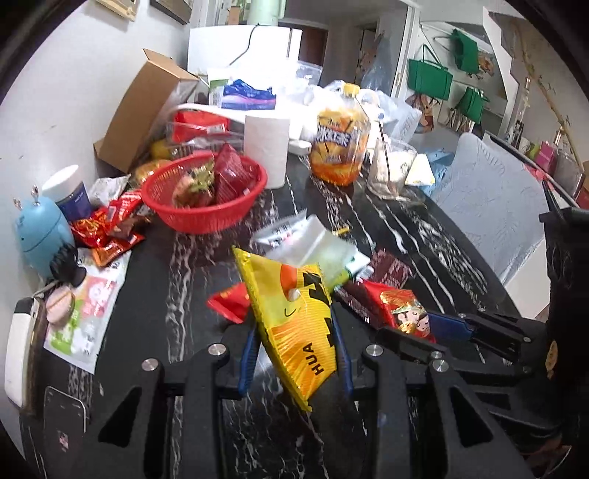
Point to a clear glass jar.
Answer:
[390, 172]

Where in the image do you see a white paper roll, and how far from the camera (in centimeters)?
(266, 147), 33.1 centimeters

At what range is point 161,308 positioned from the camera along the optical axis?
197 mm

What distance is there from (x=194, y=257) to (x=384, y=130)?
702 millimetres

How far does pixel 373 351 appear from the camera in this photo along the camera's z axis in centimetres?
7.1

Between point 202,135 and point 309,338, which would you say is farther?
point 202,135

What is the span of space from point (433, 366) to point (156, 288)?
0.819 ft

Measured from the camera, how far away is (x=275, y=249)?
222mm

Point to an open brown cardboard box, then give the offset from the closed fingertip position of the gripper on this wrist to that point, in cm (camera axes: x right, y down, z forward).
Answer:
(144, 110), offset (-28.3, -29.9, 16.8)

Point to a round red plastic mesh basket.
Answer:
[206, 217]

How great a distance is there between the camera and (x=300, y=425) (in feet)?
0.46

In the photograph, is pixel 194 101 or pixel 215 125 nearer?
pixel 215 125

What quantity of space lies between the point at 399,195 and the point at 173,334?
47.3 centimetres

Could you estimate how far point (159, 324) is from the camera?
0.602ft

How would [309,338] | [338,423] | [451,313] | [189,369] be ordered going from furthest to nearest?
1. [451,313]
2. [338,423]
3. [309,338]
4. [189,369]

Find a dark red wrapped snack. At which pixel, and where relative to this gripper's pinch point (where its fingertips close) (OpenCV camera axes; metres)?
(231, 177), offset (-0.085, -0.134, 0.162)

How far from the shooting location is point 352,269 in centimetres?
25.6

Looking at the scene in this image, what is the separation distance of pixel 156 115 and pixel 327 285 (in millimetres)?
430

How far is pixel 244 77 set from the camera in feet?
1.43

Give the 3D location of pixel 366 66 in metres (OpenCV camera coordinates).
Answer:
(0.748, -1.866, 1.664)

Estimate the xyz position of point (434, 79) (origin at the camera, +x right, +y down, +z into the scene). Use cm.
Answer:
(121.4, -145.7, 123.8)

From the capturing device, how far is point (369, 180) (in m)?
0.43
